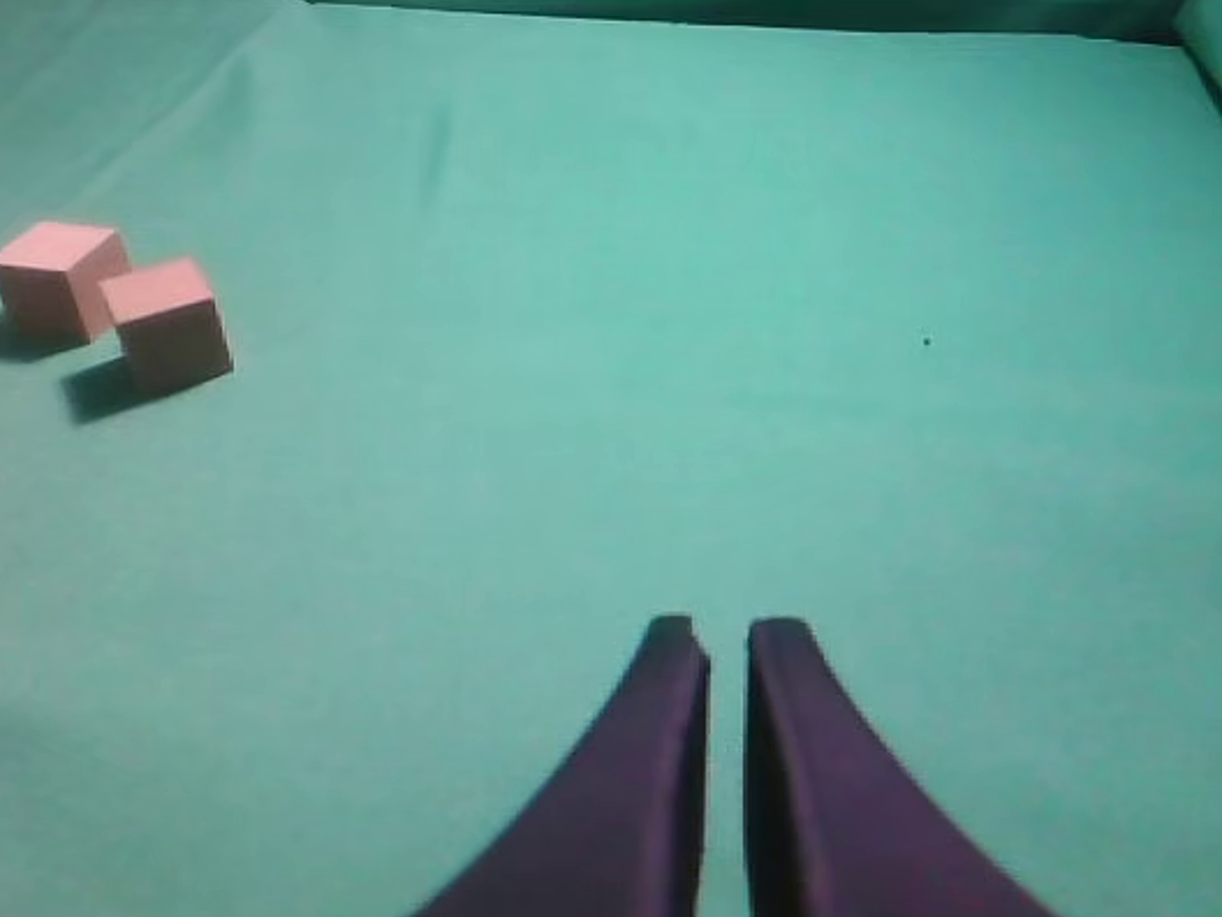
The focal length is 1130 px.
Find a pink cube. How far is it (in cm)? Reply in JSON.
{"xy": [47, 274], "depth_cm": 37.8}
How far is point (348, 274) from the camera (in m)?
0.424
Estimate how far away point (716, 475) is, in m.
0.336
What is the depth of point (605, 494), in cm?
32.9
